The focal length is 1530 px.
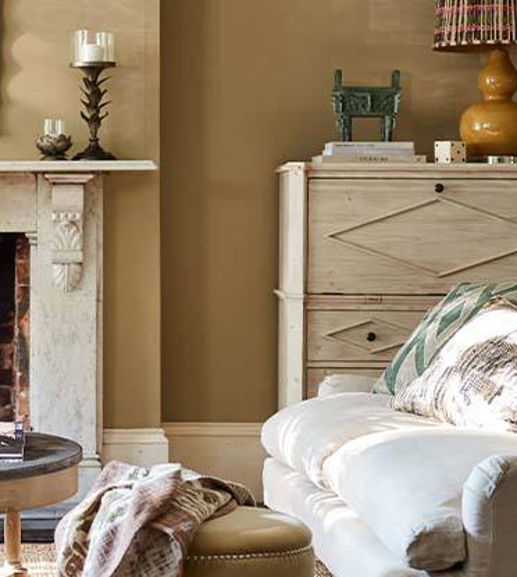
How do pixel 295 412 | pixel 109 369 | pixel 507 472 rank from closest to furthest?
pixel 507 472 < pixel 295 412 < pixel 109 369

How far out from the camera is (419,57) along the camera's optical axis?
18.4 feet

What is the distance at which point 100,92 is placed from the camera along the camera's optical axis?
5230mm

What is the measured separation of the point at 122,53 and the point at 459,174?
125cm

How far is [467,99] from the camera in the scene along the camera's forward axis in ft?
18.5

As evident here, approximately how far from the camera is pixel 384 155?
523 centimetres

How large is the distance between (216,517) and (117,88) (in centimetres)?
259

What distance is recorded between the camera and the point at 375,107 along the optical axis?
5327 millimetres

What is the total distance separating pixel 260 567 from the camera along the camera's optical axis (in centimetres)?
296

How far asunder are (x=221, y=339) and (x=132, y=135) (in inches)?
33.1

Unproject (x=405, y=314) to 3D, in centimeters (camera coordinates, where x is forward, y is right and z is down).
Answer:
(519, 50, 9)

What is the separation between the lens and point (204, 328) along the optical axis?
18.5 ft

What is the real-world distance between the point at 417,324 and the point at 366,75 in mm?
1032

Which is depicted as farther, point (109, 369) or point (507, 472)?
point (109, 369)

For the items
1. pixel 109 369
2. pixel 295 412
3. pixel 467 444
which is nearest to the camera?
pixel 467 444

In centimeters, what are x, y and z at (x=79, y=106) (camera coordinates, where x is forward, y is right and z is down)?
(534, -63, -64)

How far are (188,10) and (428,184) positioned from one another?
1135 millimetres

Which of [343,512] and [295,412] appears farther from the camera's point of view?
[295,412]

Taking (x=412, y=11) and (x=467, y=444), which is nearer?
(x=467, y=444)

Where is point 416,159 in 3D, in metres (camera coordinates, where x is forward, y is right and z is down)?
(5.22, 0.54, -0.44)

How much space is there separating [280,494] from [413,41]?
1970 mm

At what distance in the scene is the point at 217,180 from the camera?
5.59 metres

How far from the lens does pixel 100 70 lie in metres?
5.24
